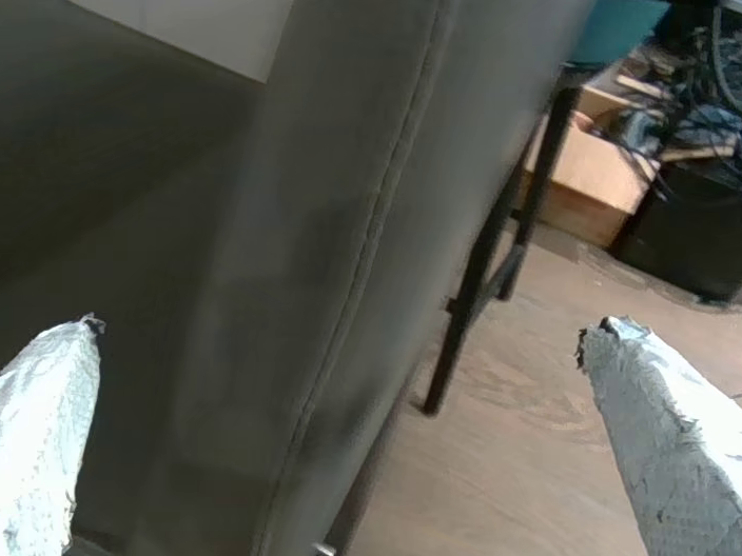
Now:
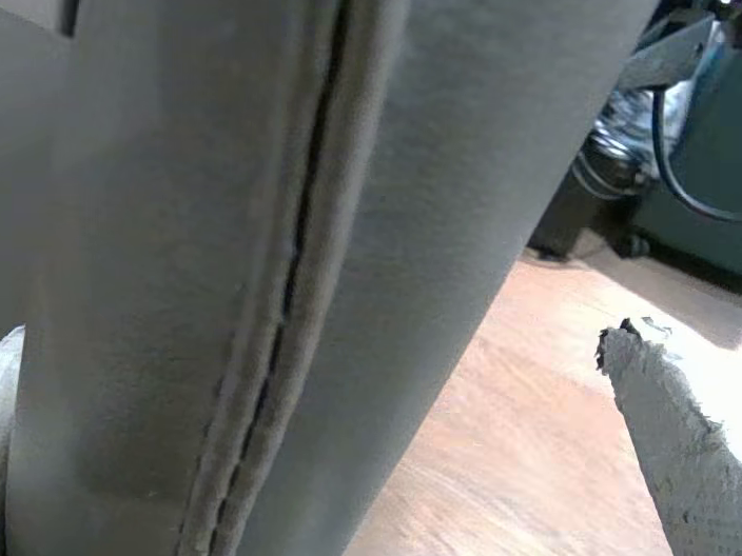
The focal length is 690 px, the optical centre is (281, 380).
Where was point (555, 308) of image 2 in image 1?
[725, 354]
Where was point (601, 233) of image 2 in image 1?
out of view
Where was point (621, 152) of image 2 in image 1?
out of view
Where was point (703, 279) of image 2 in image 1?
out of view
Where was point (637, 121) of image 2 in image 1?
out of view
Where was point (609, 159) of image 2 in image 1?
out of view
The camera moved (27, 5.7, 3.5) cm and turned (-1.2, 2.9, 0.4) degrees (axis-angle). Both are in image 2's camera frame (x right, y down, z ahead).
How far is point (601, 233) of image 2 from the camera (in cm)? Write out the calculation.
Same point in image 1: out of view, so can't triangulate
Estimated depth ~ 153.9 cm
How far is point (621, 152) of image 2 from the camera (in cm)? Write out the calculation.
Same point in image 1: out of view, so can't triangulate
Estimated depth ~ 128.3 cm
